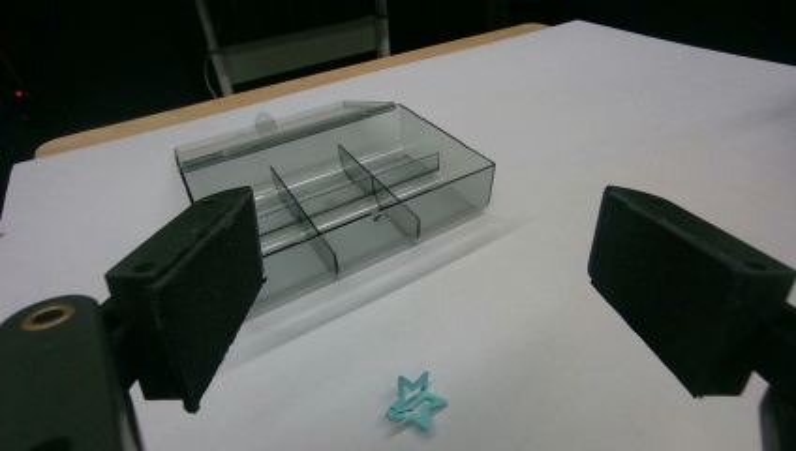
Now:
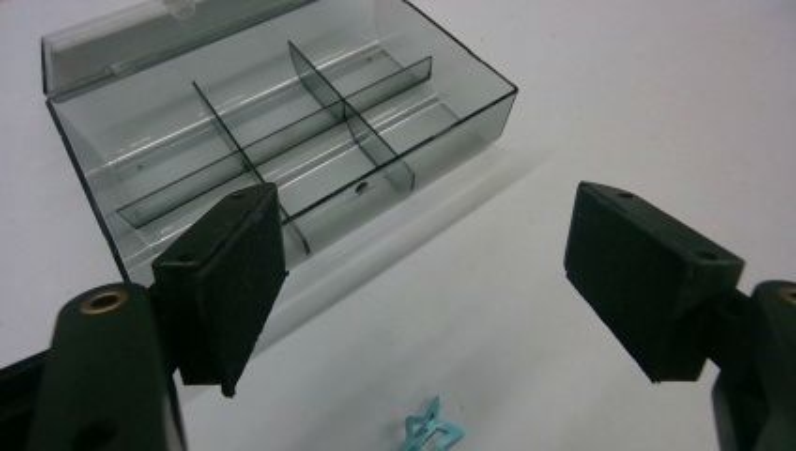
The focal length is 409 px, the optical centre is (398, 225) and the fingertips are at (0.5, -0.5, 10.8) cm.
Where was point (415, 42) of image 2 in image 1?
[429, 146]
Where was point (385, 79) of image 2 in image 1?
[403, 166]
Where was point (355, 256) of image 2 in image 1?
[373, 280]
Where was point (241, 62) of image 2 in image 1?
[305, 157]
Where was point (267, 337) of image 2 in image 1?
[289, 334]
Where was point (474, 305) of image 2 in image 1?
[464, 316]
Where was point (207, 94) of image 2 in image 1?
[279, 174]
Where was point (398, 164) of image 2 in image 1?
[402, 208]
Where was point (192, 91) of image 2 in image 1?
[270, 172]
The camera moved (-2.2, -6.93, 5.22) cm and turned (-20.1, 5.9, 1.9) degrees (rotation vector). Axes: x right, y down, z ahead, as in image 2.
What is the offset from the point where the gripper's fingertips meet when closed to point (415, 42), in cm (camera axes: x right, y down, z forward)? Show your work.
Match in image 1: (429, 146)
Lens distortion: small
With the camera's turn undone = (429, 146) rotated by (20.1, -5.9, -1.9) degrees = (382, -21)
Shift in y = -21 - 42 = -63 px
Pixels from centre = -21 - 225 = -246 px
Depth = (focal length · move down - pixels from centre · move ahead) / shift = (409 · (-6.93) - (-246) · 5.22) / (-63) = (-2834.37 - (-1284.12)) / (-63) = -1550.25 / (-63) = 24.6 cm
Right of the camera = (x - centre x) · depth / focal length = (415 - 398) · 24.6 / 409 = 1.0 cm
Down from the camera = (y - centre y) · depth / focal length = (42 - 225) · 24.6 / 409 = -11.0 cm
From the fingertips = (right, down, depth) - fingertips = (1.0, -11.0, 24.6) - (0.5, -0.5, 10.8) = (0.5, -10.5, 13.8) cm
Would the fingertips close on that exact spot? no
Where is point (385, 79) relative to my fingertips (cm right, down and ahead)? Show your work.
Match in image 1: (403, 166)
Lens distortion: small
With the camera's turn undone = (403, 166) rotated by (20.1, -5.9, -1.9) degrees = (353, 5)
Shift in y = 5 - 79 = -74 px
Pixels from centre = 5 - 225 = -220 px
Depth = (focal length · move down - pixels from centre · move ahead) / shift = (409 · (-6.93) - (-220) · 5.22) / (-74) = (-2834.37 - (-1148.4)) / (-74) = -1685.97 / (-74) = 22.8 cm
Right of the camera = (x - centre x) · depth / focal length = (385 - 398) · 22.8 / 409 = -0.7 cm
Down from the camera = (y - centre y) · depth / focal length = (79 - 225) · 22.8 / 409 = -8.1 cm
From the fingertips = (right, down, depth) - fingertips = (-0.7, -8.1, 22.8) - (0.5, -0.5, 10.8) = (-1.2, -7.6, 12.0) cm
Would the fingertips close on that exact spot? no
